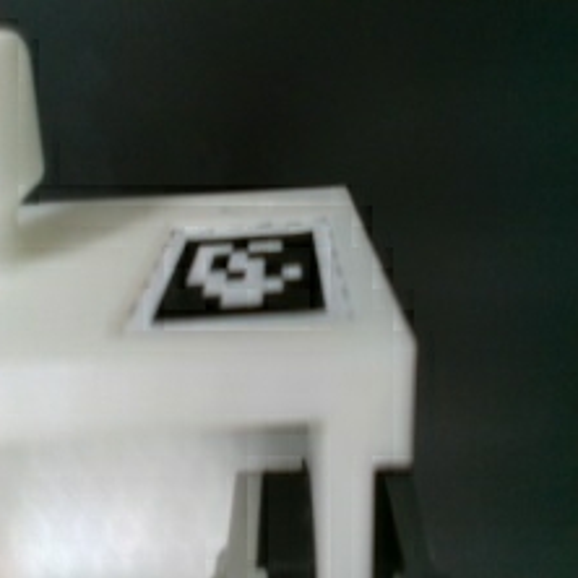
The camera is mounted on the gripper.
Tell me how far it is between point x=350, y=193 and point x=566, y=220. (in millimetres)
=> 73 mm.
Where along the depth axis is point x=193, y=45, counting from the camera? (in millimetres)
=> 118 mm.
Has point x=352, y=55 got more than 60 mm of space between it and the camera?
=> Yes.
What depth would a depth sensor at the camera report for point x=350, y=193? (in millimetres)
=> 129 mm.
